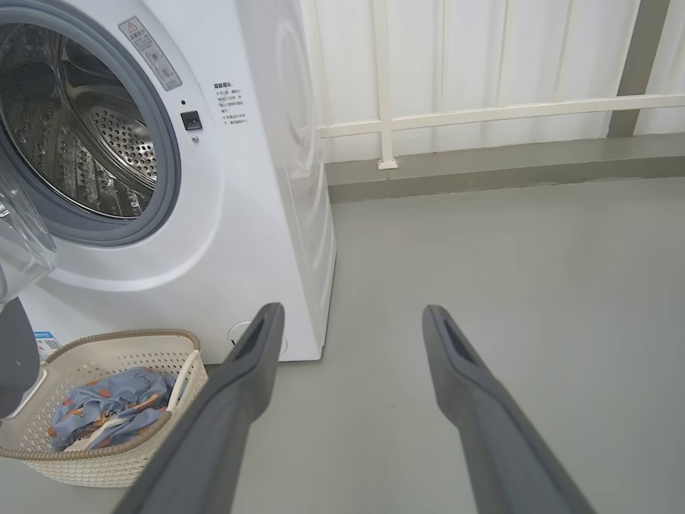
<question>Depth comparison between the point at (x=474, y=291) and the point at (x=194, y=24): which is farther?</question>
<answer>the point at (x=474, y=291)</answer>
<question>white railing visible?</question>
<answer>yes</answer>
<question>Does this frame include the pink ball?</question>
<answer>no</answer>
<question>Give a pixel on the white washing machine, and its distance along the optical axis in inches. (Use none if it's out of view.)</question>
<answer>(x=242, y=214), 19 inches</answer>
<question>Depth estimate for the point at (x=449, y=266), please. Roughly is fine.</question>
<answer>32 inches</answer>
